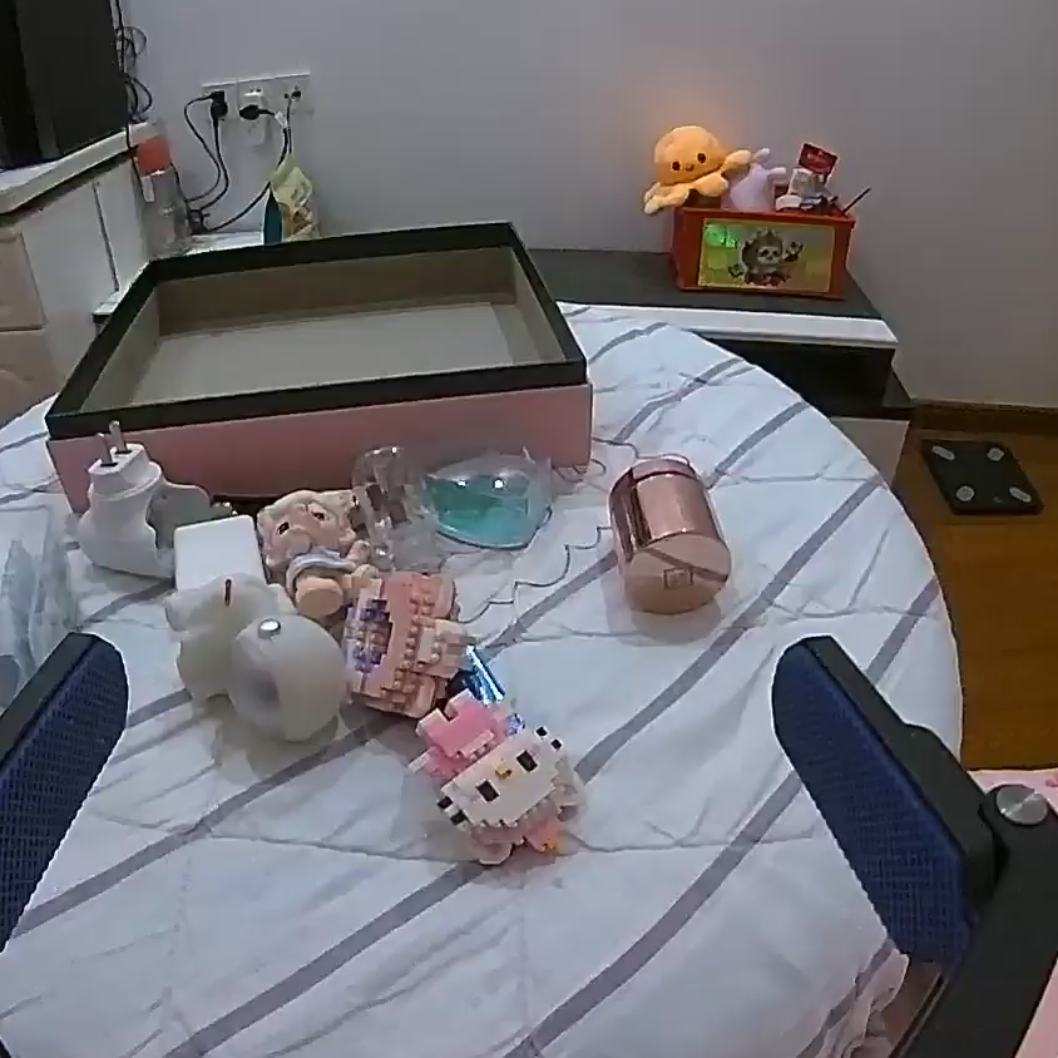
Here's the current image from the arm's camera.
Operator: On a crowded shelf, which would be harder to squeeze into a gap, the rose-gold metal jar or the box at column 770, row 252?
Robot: the box
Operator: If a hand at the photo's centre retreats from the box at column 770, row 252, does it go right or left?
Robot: left
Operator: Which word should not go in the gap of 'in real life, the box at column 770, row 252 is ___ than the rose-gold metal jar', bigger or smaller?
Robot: smaller
